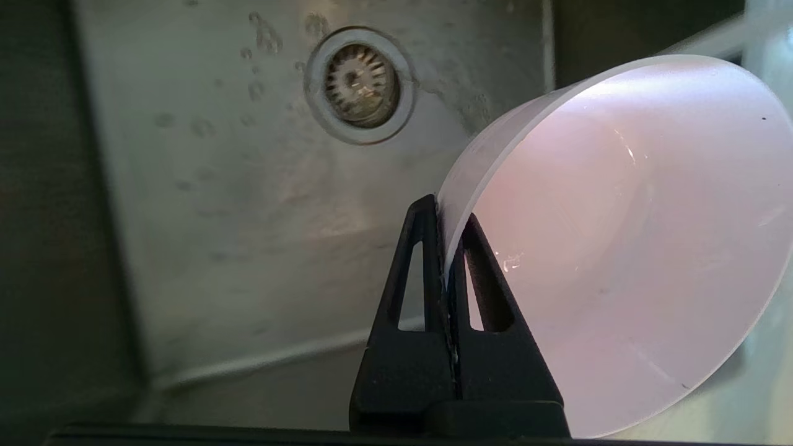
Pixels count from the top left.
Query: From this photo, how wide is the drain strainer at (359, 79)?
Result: roughly 108 millimetres
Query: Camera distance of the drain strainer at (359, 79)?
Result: roughly 395 millimetres
